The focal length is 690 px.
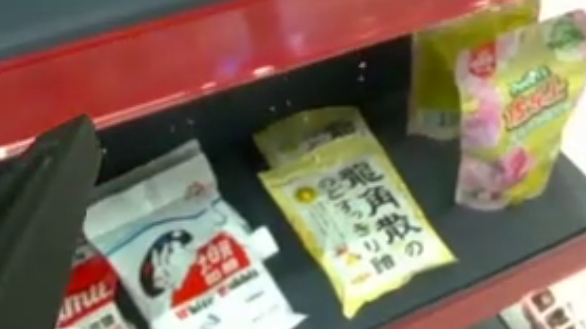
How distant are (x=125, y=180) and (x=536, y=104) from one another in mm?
436

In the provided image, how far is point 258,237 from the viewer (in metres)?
0.704

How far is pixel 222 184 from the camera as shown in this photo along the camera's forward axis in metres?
0.785

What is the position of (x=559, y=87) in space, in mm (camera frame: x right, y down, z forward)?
(270, -77, 697)

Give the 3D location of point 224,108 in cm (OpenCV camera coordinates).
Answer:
(-7.8, -6.1, 78.9)

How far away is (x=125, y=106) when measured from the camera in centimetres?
32.3

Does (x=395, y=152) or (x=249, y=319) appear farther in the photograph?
(x=395, y=152)

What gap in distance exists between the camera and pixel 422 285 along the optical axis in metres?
0.695

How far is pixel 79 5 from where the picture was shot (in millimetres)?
322

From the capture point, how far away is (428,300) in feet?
2.254

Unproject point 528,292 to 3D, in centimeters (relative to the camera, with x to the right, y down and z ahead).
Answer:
(25.4, 14.0, 74.1)

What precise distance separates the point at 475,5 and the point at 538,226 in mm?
435

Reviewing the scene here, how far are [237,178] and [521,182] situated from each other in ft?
1.027

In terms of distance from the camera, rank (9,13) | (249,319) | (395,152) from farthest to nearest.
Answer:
(395,152) → (249,319) → (9,13)

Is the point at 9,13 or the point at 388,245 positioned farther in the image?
the point at 388,245

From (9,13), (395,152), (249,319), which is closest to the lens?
(9,13)

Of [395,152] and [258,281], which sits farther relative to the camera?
[395,152]

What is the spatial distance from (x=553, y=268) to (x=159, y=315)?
0.420 m

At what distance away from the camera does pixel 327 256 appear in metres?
0.696

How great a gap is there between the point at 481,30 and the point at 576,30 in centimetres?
9.4

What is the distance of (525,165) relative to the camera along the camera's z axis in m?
0.728

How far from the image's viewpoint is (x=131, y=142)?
0.761 metres

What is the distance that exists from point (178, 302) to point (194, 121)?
22.3 centimetres
